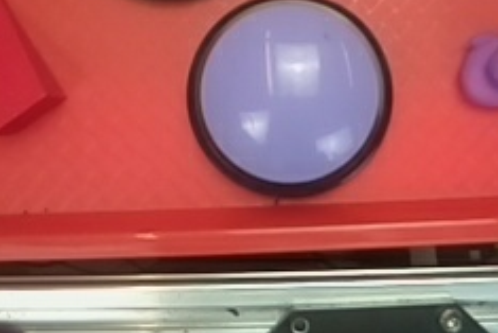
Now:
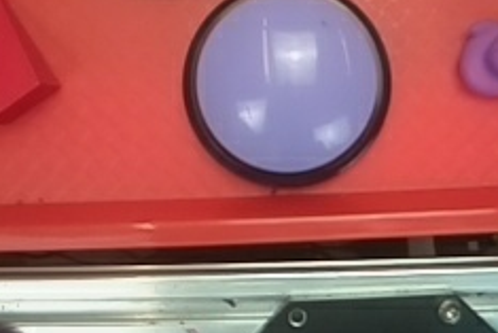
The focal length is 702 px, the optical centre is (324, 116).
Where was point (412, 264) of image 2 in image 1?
[413, 273]
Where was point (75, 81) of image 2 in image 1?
[80, 93]
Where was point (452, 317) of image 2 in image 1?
[453, 326]
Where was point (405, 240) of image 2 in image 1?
[407, 250]
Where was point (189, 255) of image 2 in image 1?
[193, 265]
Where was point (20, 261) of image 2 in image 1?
[25, 271]
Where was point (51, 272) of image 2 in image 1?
[56, 281]
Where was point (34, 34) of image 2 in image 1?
[40, 46]
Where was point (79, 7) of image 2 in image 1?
[84, 19]
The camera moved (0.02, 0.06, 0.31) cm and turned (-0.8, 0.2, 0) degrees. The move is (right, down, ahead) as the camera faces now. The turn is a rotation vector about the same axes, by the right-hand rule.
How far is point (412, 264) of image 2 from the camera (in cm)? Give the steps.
Match in image 1: (413, 273)
Lens distortion: small
With the camera's turn undone = (413, 273) rotated by (0.8, -0.2, 0) degrees = (410, 263)
Shift in x = 410 - 412 = -2 px, too small to triangulate
Estimated depth ≈ 28.4 cm
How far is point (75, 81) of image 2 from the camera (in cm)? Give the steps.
Match in image 1: (80, 93)
Lens distortion: small
With the camera's turn undone = (80, 93) rotated by (0.8, -0.2, 0) degrees = (77, 83)
Shift in x = 77 - 75 = 2 px, too small to triangulate
Estimated depth ≈ 29.1 cm
